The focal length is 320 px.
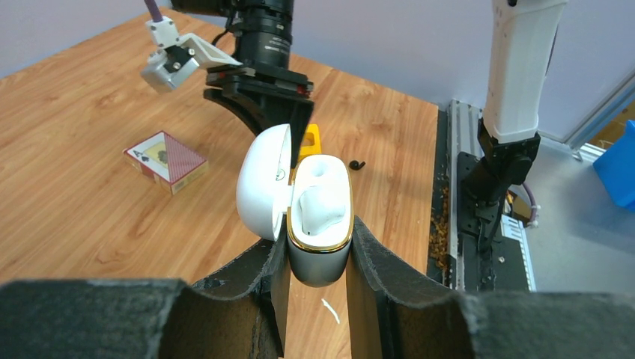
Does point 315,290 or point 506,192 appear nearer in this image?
point 315,290

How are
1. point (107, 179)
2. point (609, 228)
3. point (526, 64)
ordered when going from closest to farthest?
1. point (526, 64)
2. point (107, 179)
3. point (609, 228)

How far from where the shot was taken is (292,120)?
1.178 feet

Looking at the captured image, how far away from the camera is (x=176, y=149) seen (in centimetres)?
45.8

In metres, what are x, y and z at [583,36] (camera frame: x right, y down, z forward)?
(0.504, -0.284, 0.620)

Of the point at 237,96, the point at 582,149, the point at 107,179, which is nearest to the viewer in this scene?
the point at 237,96

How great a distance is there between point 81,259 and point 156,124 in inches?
9.37

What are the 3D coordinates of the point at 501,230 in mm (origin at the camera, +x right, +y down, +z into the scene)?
(288, 78, 520)

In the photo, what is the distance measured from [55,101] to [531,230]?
792mm

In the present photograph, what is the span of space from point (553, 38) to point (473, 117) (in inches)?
16.54

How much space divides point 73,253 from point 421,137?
1.915 ft

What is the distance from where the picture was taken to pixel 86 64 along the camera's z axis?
56.9cm

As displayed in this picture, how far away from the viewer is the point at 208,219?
0.42 m

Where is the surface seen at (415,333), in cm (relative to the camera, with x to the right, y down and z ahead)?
(1.4, 2.3, 5.0)

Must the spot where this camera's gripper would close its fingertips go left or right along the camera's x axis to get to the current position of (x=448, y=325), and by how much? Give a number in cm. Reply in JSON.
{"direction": "right", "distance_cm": 1.8}

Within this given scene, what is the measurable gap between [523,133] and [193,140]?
1.578 ft

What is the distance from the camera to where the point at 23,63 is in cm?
52.7

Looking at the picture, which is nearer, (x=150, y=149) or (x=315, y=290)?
(x=315, y=290)

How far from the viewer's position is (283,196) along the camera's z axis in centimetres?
10.9

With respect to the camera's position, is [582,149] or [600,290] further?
[582,149]

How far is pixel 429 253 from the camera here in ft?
1.58

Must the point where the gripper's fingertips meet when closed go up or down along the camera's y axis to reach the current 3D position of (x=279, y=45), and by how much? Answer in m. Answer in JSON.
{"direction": "up", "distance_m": 0.156}

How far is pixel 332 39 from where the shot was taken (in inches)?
30.26

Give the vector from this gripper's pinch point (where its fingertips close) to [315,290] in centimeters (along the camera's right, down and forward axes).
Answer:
(-0.8, 11.2, 23.9)

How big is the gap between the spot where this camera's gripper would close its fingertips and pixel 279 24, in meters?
0.25

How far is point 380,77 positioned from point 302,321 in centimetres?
62.5

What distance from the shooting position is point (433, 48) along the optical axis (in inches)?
28.39
